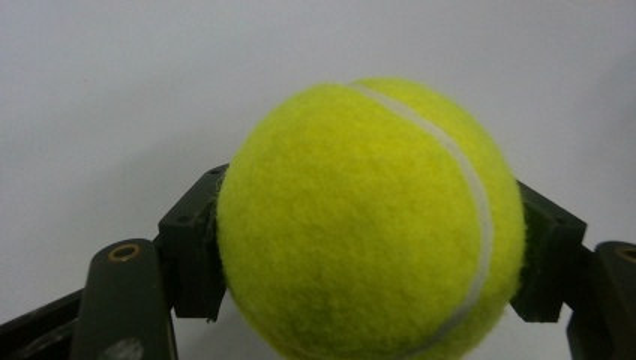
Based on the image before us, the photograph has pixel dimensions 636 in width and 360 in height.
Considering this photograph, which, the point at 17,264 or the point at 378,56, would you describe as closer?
the point at 17,264

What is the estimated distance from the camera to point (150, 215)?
0.14 meters

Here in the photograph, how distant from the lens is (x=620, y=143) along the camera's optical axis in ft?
0.68

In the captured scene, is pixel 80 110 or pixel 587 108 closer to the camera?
pixel 80 110

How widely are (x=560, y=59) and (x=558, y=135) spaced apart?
7.2cm

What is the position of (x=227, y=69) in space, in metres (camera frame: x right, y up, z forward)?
(-0.049, 0.059, 0.173)

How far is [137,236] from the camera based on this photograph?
0.430 ft

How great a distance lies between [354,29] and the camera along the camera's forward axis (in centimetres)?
20.4

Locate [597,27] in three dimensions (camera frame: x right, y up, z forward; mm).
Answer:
(222, 121, 257)

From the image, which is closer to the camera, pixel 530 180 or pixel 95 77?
pixel 95 77

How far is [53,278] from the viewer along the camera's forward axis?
0.12 metres

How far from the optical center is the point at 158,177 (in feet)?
0.47

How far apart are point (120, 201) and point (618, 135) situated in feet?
0.96

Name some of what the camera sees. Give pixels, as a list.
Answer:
- fuzzy yellow-green felt tennis ball [369,218]

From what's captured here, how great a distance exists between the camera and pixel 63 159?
0.454 feet

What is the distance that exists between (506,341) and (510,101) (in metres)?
0.14

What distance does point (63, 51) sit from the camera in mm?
160
